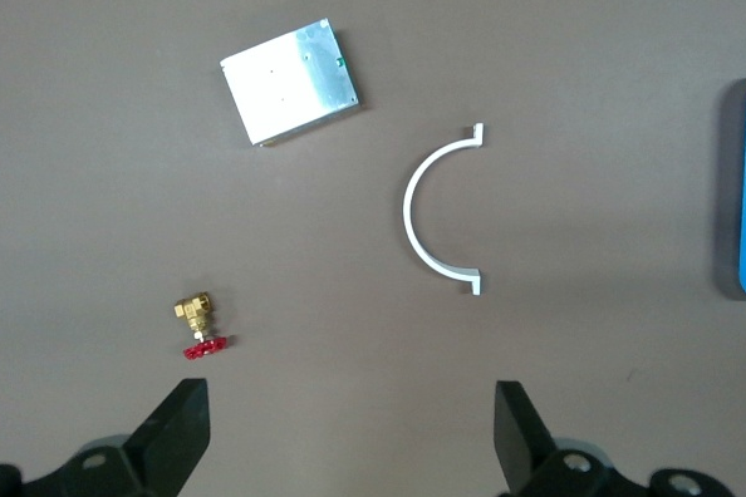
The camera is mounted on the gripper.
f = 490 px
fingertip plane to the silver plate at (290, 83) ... 39 centimeters
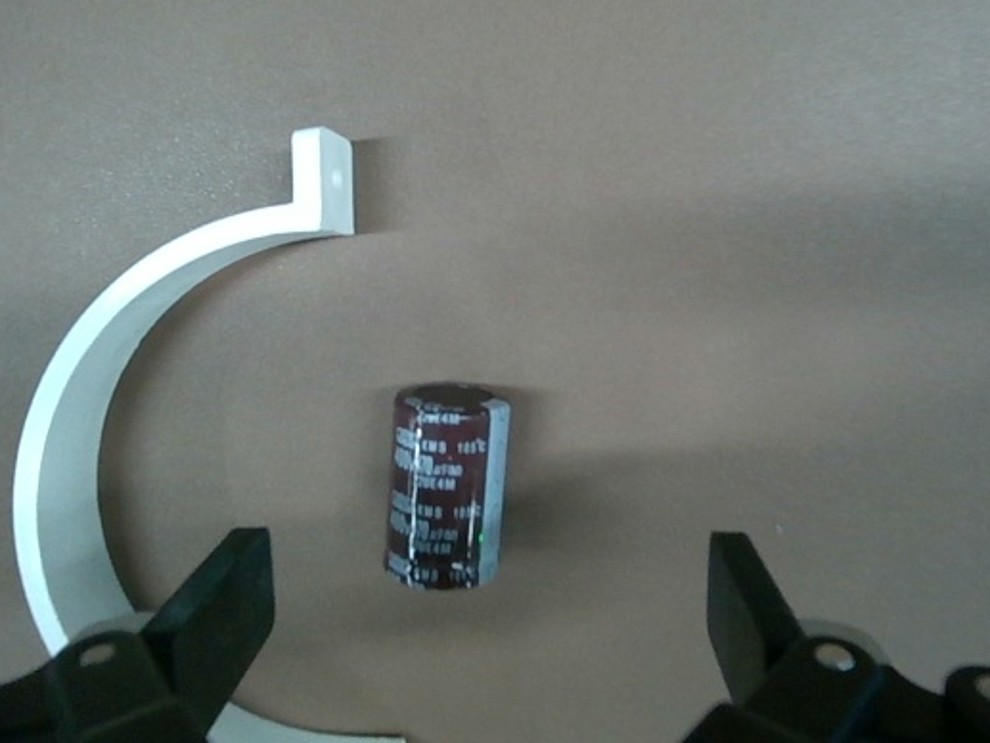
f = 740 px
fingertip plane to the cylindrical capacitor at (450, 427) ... 2 centimeters
